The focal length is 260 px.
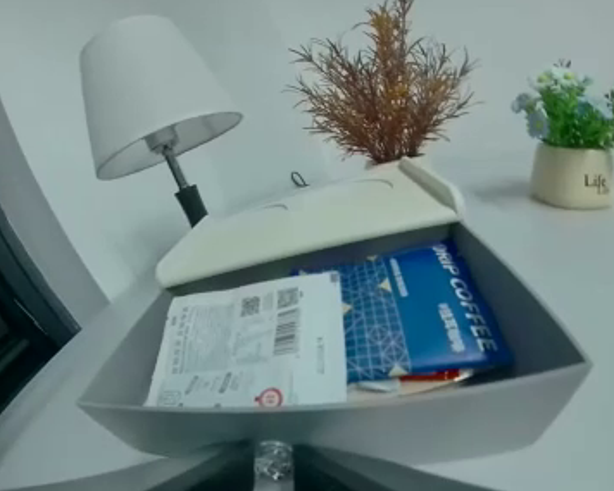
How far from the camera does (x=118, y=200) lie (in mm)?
524

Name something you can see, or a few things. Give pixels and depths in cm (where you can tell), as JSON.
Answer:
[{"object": "blue coffee packet", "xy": [426, 310], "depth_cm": 13.8}, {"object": "small clear knob", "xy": [271, 459]}]

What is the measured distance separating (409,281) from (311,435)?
0.109 meters

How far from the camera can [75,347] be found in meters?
0.302

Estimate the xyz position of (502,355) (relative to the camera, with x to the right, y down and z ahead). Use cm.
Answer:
(9.9, 4.8, 10.8)

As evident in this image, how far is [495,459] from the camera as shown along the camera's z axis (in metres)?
0.080

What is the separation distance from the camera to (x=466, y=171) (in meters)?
0.564

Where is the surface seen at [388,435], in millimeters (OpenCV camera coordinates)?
(38, 79, 91)

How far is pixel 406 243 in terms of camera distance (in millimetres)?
186

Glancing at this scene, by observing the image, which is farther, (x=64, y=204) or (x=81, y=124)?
(x=81, y=124)

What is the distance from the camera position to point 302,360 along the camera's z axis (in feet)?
0.381

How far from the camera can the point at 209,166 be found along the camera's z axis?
2.933 ft

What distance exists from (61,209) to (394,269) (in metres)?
0.576

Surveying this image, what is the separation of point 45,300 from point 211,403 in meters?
0.754

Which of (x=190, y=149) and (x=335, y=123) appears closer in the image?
(x=335, y=123)

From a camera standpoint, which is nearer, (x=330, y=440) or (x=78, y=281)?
(x=330, y=440)

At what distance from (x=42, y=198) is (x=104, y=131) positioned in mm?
298

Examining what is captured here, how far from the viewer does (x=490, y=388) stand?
0.082m
